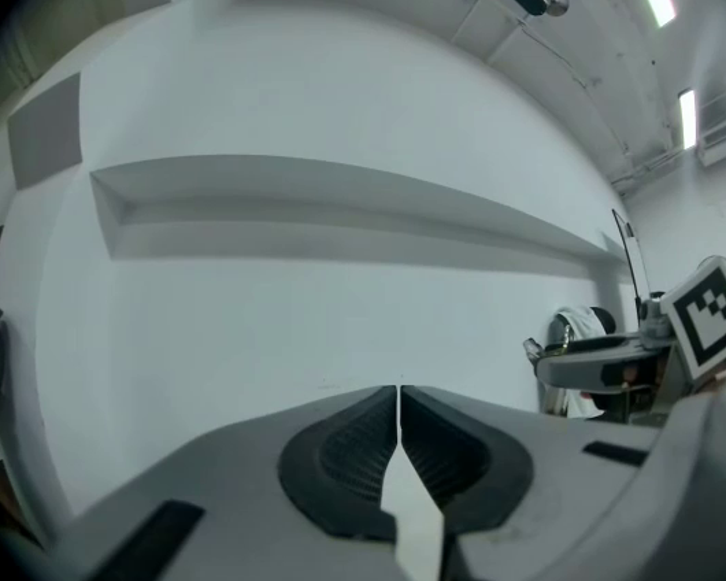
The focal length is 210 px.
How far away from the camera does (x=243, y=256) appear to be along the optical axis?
0.451 m

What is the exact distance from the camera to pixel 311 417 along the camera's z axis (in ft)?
0.248

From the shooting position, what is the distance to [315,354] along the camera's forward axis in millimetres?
451

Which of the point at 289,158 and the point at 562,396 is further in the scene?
the point at 562,396

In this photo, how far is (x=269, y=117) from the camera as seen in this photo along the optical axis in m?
0.347

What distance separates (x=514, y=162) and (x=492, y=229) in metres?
0.265

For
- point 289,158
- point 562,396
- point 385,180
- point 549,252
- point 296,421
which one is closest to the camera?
point 296,421

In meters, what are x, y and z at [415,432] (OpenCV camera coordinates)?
(0.024, 0.070, 0.089)

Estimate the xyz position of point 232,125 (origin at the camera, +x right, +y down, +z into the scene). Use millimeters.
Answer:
(-282, -331, 325)

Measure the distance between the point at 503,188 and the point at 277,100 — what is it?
2.117ft

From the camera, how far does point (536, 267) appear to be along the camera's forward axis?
0.702 m

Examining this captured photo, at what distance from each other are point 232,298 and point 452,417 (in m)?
0.485

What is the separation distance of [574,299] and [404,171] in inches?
44.56

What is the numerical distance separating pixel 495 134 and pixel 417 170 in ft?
1.581

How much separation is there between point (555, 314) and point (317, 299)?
3.099 feet

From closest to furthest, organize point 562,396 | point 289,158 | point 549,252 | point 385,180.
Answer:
point 289,158 → point 385,180 → point 562,396 → point 549,252

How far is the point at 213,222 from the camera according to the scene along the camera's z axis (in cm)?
44.4

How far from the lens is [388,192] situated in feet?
1.521

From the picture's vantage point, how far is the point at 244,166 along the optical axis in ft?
1.161

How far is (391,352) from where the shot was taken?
1.610ft

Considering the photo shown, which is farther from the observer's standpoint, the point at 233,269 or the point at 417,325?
the point at 417,325

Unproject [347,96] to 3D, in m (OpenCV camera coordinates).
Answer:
(-0.057, -0.490, 0.407)

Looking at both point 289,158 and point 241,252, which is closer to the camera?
point 289,158
